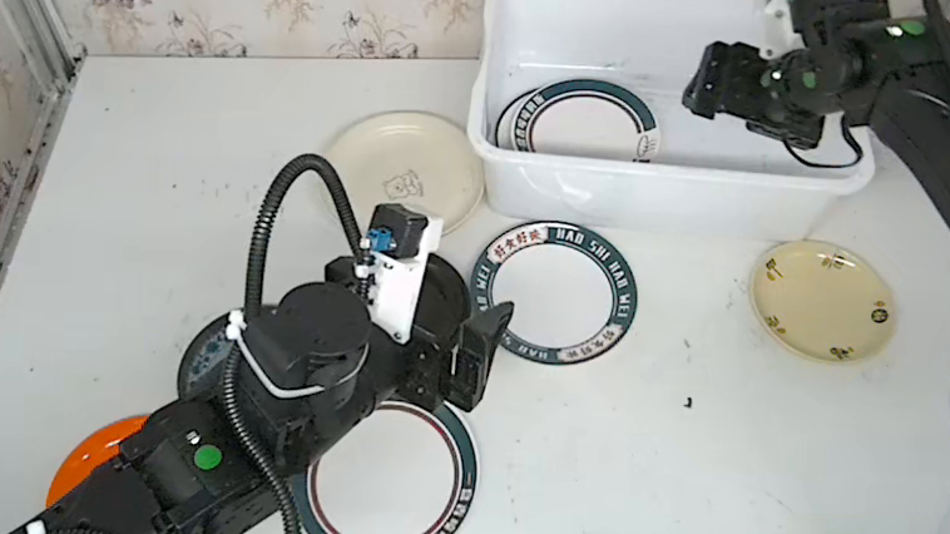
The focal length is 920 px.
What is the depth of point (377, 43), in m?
1.26
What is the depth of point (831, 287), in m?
1.01
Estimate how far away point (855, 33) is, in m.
0.63
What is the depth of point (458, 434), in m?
0.89
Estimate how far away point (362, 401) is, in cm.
60.7
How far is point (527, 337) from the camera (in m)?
0.96
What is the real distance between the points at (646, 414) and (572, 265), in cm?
18.4
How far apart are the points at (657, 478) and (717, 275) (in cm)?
23.9
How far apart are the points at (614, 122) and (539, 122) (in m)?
0.10
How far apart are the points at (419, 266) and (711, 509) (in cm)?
43.5
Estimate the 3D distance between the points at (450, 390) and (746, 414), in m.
0.40
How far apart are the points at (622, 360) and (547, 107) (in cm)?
35.0
